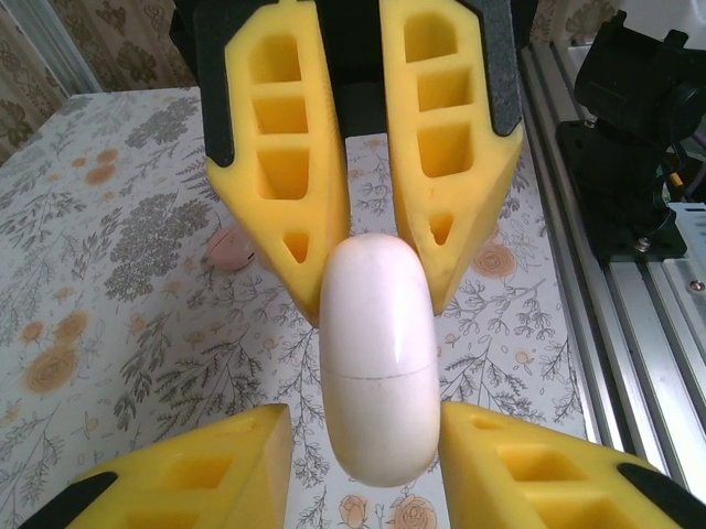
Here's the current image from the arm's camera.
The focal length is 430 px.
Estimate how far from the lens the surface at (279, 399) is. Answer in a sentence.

It's about 32.9 cm away.

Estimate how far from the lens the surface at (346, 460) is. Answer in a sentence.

It's about 7.4 cm away.

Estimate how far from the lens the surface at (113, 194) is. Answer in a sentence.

It's about 52.2 cm away.

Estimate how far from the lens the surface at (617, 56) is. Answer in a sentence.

It's about 31.9 cm away.

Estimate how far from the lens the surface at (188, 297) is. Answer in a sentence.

It's about 40.4 cm away.

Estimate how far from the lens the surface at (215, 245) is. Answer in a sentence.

It's about 41.5 cm away.

